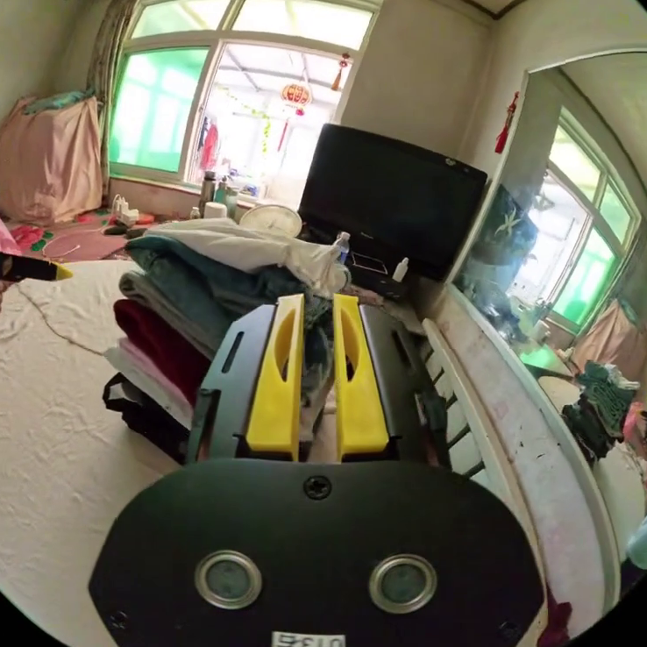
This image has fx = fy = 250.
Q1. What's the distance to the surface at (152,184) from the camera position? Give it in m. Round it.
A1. 1.13

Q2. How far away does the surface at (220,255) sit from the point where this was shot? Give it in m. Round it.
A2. 0.23

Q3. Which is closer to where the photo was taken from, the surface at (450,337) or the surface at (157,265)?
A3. surface at (157,265)

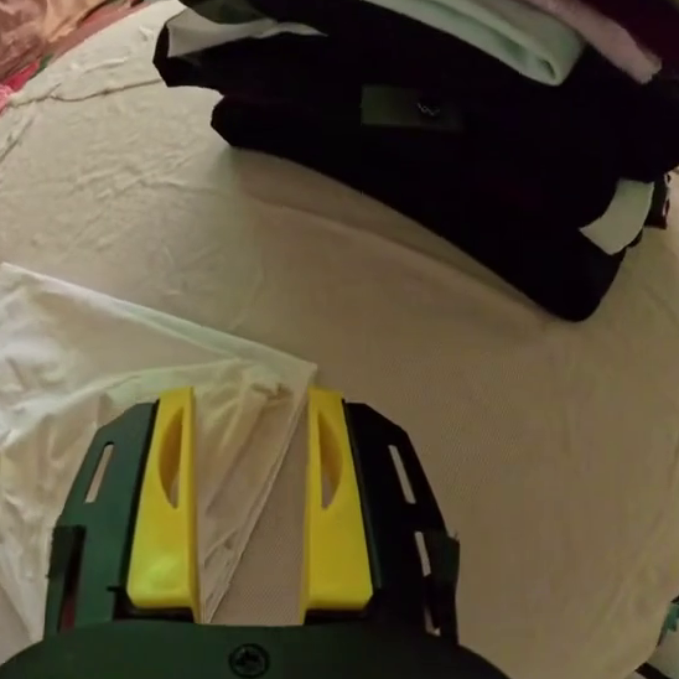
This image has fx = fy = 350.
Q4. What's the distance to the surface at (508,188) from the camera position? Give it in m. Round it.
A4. 0.18

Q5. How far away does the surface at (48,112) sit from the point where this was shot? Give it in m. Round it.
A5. 0.36

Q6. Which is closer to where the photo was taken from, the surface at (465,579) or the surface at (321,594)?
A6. surface at (321,594)

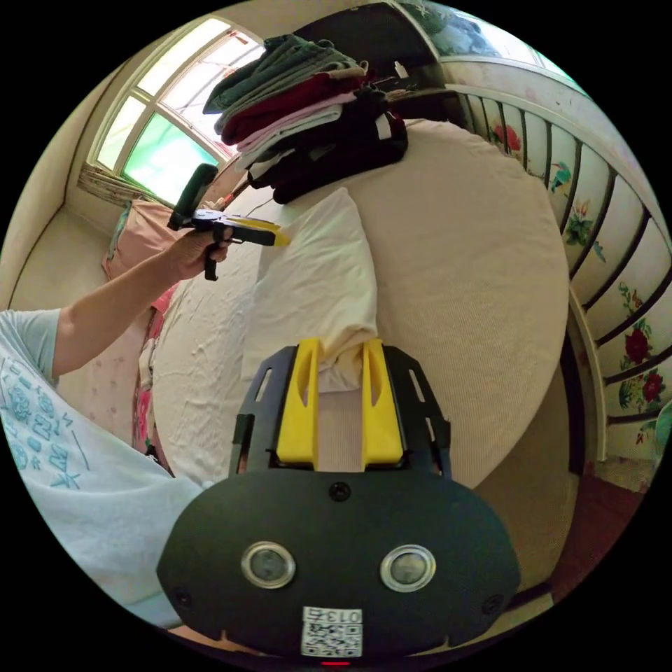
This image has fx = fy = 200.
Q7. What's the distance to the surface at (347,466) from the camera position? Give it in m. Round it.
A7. 0.15

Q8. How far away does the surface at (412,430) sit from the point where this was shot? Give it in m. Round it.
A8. 0.07

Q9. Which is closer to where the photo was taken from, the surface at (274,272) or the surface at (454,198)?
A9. surface at (454,198)

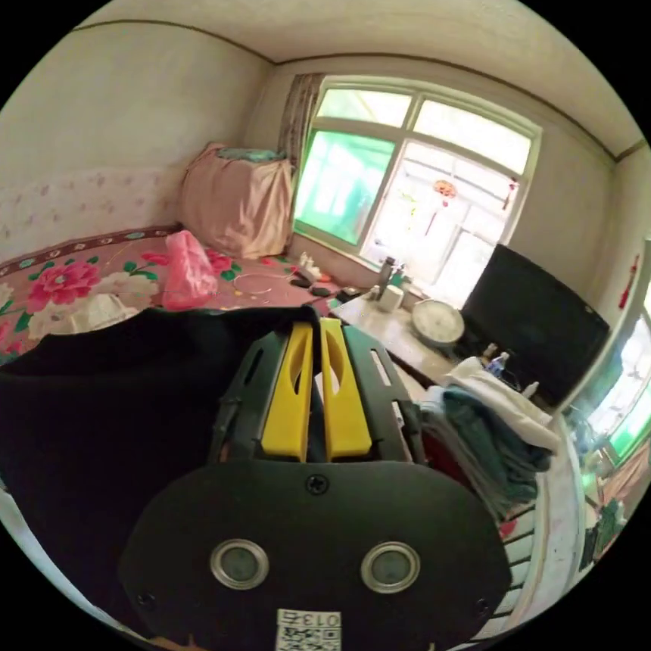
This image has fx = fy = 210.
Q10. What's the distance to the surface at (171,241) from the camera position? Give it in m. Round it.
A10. 0.67

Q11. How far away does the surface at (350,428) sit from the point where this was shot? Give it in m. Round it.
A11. 0.07

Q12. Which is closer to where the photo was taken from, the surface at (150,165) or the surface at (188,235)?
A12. surface at (188,235)

